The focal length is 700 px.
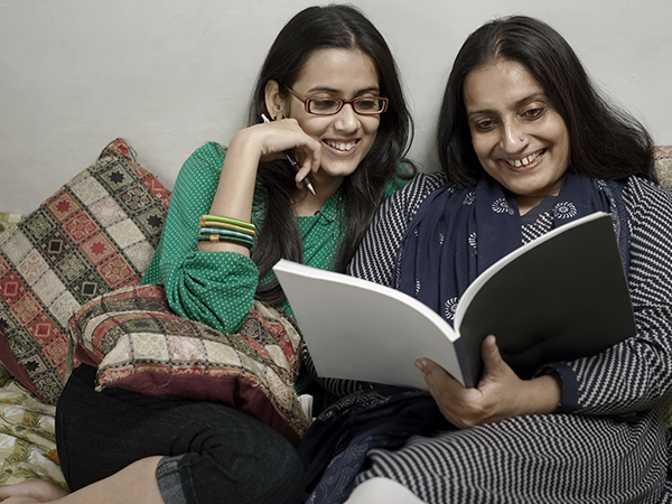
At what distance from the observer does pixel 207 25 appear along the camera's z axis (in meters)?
1.93

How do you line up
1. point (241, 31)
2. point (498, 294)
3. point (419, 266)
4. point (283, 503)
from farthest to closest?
point (241, 31) → point (419, 266) → point (283, 503) → point (498, 294)

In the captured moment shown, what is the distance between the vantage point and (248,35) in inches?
75.8

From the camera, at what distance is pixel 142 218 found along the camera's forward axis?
191cm

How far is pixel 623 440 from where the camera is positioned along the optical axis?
1213mm

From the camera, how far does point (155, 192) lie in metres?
1.96

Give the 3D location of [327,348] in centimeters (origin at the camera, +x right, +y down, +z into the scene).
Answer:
(-2, 17, 125)

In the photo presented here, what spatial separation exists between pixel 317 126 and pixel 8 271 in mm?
977

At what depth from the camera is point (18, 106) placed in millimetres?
2109

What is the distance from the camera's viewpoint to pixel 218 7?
1.91m

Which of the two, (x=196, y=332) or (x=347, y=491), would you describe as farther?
(x=196, y=332)

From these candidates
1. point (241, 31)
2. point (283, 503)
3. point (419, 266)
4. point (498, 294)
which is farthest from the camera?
point (241, 31)

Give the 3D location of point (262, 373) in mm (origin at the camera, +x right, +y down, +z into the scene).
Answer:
(-144, 238, 1365)

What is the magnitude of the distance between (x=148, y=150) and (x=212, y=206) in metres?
0.65

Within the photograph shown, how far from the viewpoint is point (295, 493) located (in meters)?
1.24

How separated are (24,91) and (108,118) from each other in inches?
10.7

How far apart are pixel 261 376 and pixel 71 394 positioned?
1.30 feet

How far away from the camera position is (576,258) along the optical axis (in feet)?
3.33

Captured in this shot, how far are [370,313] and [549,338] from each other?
0.32 m

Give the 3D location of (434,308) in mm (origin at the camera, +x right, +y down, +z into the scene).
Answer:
(203, 117, 1450)

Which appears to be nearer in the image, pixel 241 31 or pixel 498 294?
pixel 498 294

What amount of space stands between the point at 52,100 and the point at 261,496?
1448mm

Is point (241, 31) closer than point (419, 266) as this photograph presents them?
No
